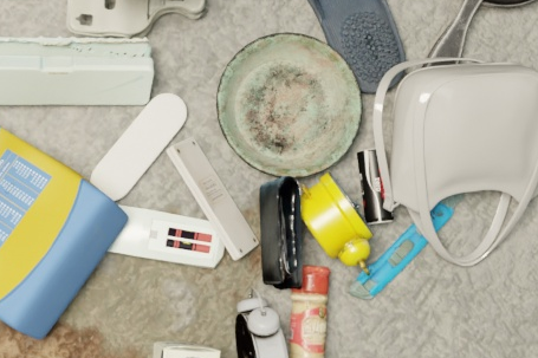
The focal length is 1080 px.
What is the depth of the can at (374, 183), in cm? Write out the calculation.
Edges: (360, 150), (380, 224)
Physical size: about 8.3 cm
Apparent size = sqrt((380 - 360)^2 + (224 - 150)^2) = 77 px
Depth = focal length * physical size / apparent size = 1080 * 8.3 / 77 = 116.4 cm
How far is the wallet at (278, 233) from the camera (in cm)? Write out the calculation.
Edges: (279, 177), (282, 289)
Physical size: about 11.6 cm
Apparent size = sqrt((282 - 279)^2 + (289 - 177)^2) = 112 px
Depth = focal length * physical size / apparent size = 1080 * 11.6 / 112 = 111.9 cm
